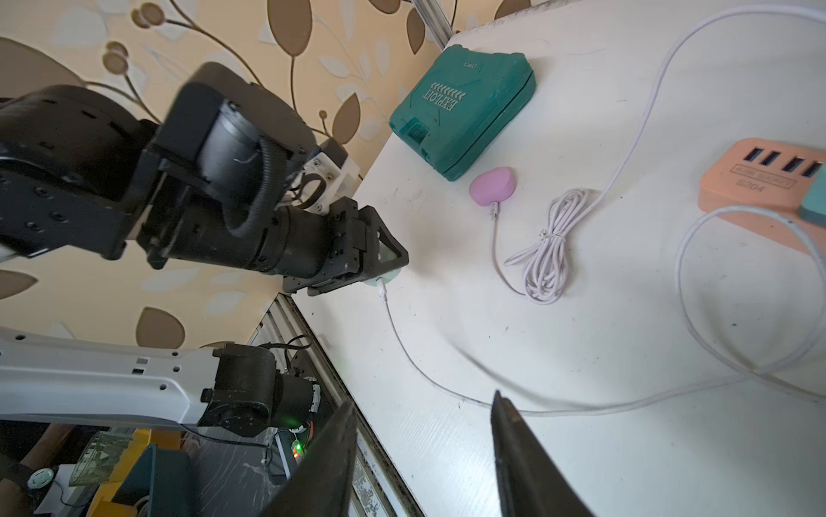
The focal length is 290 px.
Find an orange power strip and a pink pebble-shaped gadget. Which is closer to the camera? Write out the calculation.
Orange power strip: at (750, 173), depth ~ 20.7 cm
Pink pebble-shaped gadget: at (494, 184), depth ~ 37.7 cm
Comparison: 20.7 < 37.7
Closer to the camera: orange power strip
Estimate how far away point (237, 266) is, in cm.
22.3
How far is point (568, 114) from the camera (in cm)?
37.5
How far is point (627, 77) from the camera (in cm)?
34.5
